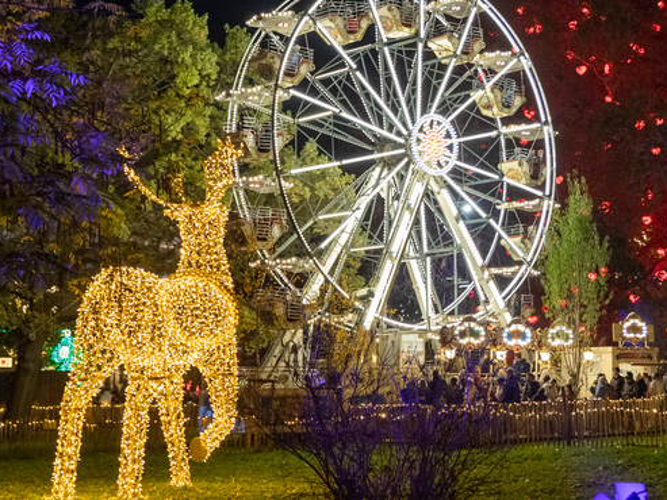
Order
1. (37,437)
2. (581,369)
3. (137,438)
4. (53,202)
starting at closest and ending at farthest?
(53,202)
(137,438)
(37,437)
(581,369)

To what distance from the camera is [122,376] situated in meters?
31.4

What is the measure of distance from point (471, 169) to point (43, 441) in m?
12.4

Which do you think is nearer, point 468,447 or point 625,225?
point 468,447

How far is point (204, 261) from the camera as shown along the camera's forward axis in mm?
13767

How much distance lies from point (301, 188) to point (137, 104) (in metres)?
8.19

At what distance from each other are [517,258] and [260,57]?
9.78 meters

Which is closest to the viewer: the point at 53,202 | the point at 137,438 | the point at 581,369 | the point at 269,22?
the point at 53,202

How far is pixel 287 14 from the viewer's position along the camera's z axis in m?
24.7

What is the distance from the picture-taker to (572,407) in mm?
17805

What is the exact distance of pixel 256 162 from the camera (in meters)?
24.9

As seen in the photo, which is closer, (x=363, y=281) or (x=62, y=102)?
(x=62, y=102)

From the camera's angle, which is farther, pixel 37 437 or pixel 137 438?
pixel 37 437

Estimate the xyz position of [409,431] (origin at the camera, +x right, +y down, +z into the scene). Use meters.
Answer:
(0.65, 1.56, 8.94)

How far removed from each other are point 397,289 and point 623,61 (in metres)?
14.5

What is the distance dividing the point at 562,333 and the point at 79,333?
21689mm

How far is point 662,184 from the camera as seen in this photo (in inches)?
1495

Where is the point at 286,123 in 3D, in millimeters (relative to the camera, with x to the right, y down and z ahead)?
(-1281, -3426, 28223)

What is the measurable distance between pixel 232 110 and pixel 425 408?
16.4 m

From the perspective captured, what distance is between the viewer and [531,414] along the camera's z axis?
1781cm

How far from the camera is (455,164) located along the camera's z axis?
26054mm

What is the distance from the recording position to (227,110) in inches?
989

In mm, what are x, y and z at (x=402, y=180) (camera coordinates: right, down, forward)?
(1786, -1803, 26931)
